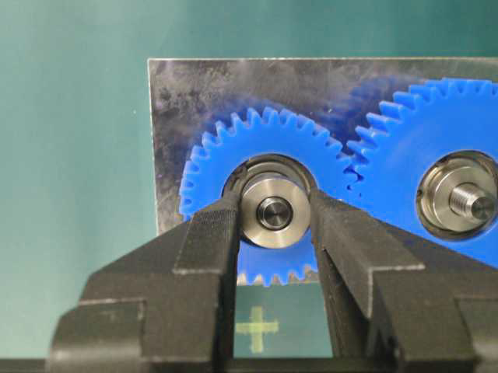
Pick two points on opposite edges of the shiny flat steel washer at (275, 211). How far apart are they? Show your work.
Physical size ≈ 2.3 cm
Endpoints: (275, 177), (275, 248)
Size in pixels = 248 − 177 = 71 px
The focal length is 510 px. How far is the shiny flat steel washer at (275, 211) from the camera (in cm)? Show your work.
Distance = focal length × physical size / size in pixels = 510 × 2.3 / 71 = 16.5 cm
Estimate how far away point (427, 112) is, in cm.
17.4
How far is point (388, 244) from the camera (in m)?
0.105
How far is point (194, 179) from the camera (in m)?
0.174
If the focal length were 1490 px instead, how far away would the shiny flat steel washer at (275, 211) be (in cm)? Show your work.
Distance = focal length × physical size / size in pixels = 1490 × 2.3 / 71 = 48.3 cm
